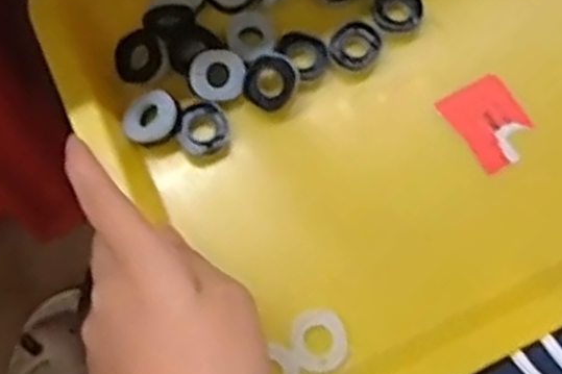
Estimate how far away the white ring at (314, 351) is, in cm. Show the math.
Opposite edges: (320, 310), (320, 373)
Physical size ≈ 2.8 cm
Size in pixels = 373 - 310 = 63 px
Focal length ≈ 820 px
Distance = focal length * physical size / size in pixels = 820 * 2.8 / 63 = 36.4 cm
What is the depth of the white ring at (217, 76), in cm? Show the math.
Opposite edges: (187, 76), (245, 75)
Physical size ≈ 2.8 cm
Size in pixels = sqrt((245 - 187)^2 + (76 - 75)^2) = 58 px
Distance = focal length * physical size / size in pixels = 820 * 2.8 / 58 = 39.6 cm
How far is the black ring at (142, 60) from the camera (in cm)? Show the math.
Opposite edges: (139, 28), (139, 84)
Physical size ≈ 2.8 cm
Size in pixels = 84 - 28 = 56 px
Distance = focal length * physical size / size in pixels = 820 * 2.8 / 56 = 41.0 cm
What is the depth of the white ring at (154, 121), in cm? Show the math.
Opposite edges: (123, 118), (179, 118)
Physical size ≈ 2.7 cm
Size in pixels = 179 - 123 = 56 px
Distance = focal length * physical size / size in pixels = 820 * 2.7 / 56 = 39.5 cm
